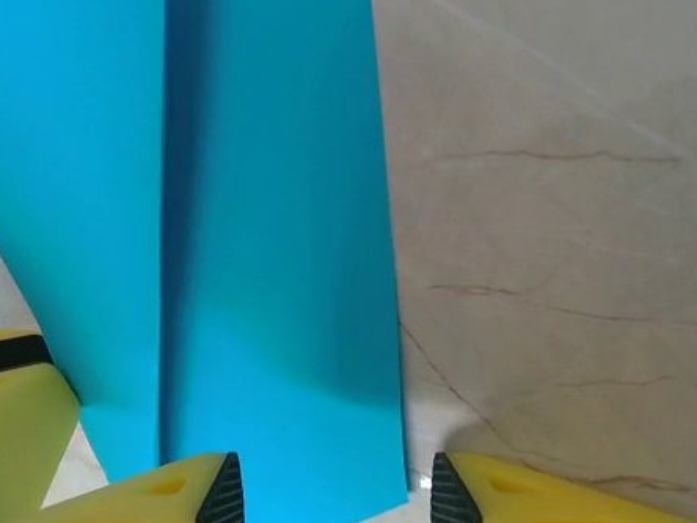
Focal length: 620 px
> What's the depth to point [540, 431] (centimetres)? Number only.
8.0
> Need depth of the plane seen at [256, 186] from the camera. Report lengths in centimetres. Number only.
9.0
> Camera-to-point [314, 519] range (centimetres)? Number only.
11.9
> Length of the straight line joining point [569, 296] and the plane seen at [256, 186] (centimetres)? Number only.
4.6
> Quick one: point [313, 258] or point [569, 296], which is farther out from the camera?
point [313, 258]
> Guess how far point [35, 140] is from the lens. Report lengths in centimetres. Number only.
11.7
> What's the camera-distance offset of point [76, 286] beyond point [655, 390] (centimetres)? Number only.
6.4
